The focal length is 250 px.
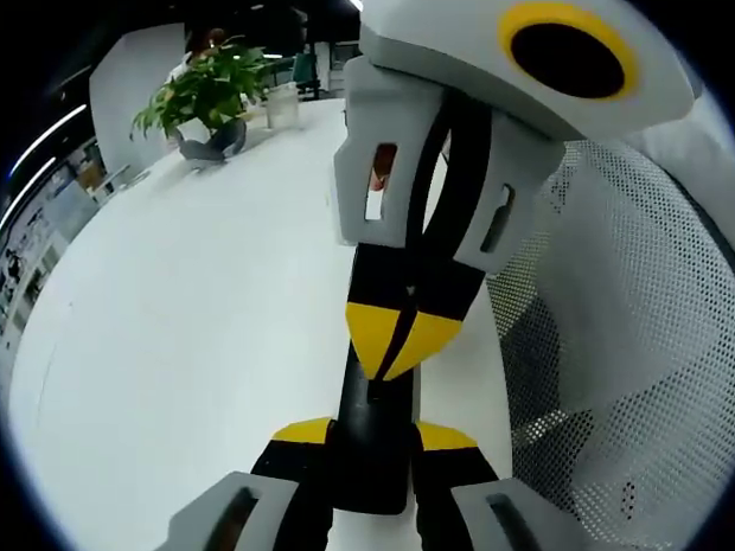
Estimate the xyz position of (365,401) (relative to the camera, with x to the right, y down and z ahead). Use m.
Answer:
(-0.001, 0.062, 0.112)

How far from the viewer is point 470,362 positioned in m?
0.143

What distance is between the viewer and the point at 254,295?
185 millimetres

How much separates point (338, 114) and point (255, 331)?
808 millimetres

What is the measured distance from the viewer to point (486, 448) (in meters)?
0.103

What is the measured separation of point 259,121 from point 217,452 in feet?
3.002

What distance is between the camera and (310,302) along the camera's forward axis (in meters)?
0.179

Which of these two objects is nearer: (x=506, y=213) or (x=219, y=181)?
(x=506, y=213)

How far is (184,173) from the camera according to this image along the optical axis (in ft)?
1.475

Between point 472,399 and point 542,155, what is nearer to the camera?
point 542,155

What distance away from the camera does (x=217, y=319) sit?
0.554 ft

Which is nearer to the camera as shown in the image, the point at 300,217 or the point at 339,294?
the point at 339,294

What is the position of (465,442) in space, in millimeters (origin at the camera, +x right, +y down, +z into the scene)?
(36, 62, 73)

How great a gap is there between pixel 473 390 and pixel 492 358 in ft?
0.090

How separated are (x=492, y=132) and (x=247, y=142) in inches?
26.32

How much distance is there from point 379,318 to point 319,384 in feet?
0.212

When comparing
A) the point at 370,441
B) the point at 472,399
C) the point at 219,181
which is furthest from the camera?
the point at 219,181

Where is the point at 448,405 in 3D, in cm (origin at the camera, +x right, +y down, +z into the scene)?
(4.6, 7.4, 12.4)

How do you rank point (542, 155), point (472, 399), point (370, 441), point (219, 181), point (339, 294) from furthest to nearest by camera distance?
point (219, 181) > point (339, 294) > point (472, 399) > point (370, 441) > point (542, 155)

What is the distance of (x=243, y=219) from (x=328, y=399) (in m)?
0.228

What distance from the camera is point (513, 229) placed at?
3.39 inches

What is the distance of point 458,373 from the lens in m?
0.138

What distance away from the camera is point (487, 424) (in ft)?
0.371
